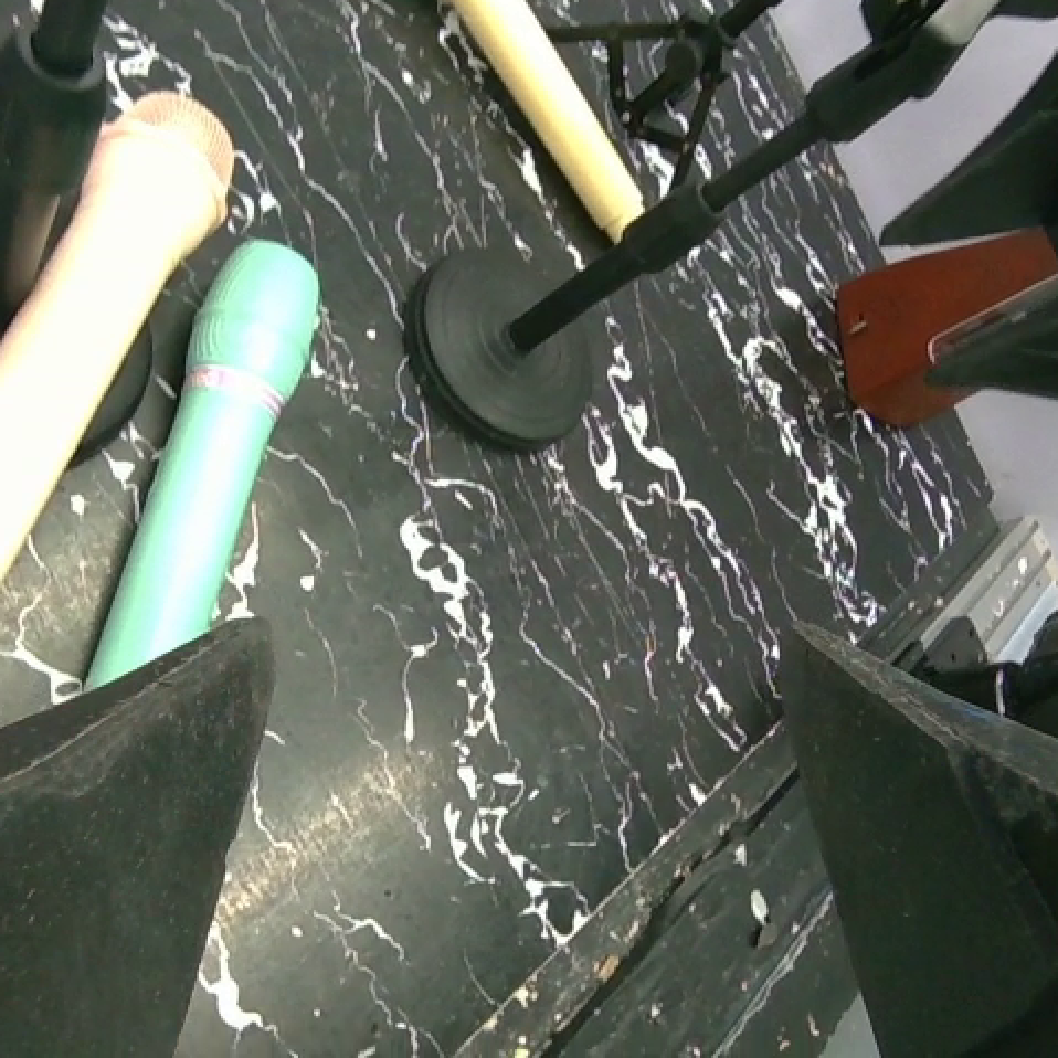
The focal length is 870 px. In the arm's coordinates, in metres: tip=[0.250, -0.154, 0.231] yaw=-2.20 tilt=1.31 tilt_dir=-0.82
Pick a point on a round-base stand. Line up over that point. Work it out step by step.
Round-base stand: pixel (520, 400)
Where the gripper would land: (169, 757)
Error right in the picture ≈ 0.133 m
Error up in the picture ≈ 0.182 m
Picture right, in the arm's axes = (cos(yaw), sin(yaw)) = (cos(-2.20), sin(-2.20)) = (-0.589, -0.808)
Picture up, in the arm's axes = (-sin(yaw), cos(yaw)) = (0.808, -0.589)
Move = error right × picture right + error up × picture up = 0.133 × (-0.589, -0.808) + 0.182 × (0.808, -0.589) = (0.069, -0.215) m
Target = tip + move = (0.250, -0.154) + (0.069, -0.215) = (0.319, -0.369) m
Length of the move = √(0.069² + (-0.215)²) = 0.226 m
Lined up before the move (within 0.02 m)? 0.226 ≥ 0.02, so no
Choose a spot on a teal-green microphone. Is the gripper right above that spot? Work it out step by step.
Teal-green microphone: pixel (250, 345)
Where the gripper would land: (169, 757)
Error right in the picture ≈ -0.007 m, after correcting for the viewing angle (in raw pixels, the point is right of the landing spot)
Error up in the picture ≈ 0.147 m
Picture right, in the arm's axes = (cos(yaw), sin(yaw)) = (cos(-2.20), sin(-2.20)) = (-0.589, -0.808)
Picture up, in the arm's axes = (-sin(yaw), cos(yaw)) = (0.808, -0.589)
Move = error right × picture right + error up × picture up = -0.007 × (-0.589, -0.808) + 0.147 × (0.808, -0.589) = (0.123, -0.081) m
Target = tip + move = (0.250, -0.154) + (0.123, -0.081) = (0.373, -0.235) m
Length of the move = √(0.123² + (-0.081)²) = 0.147 m
Lined up (within 0.02 m)? 0.147 ≥ 0.02, so no
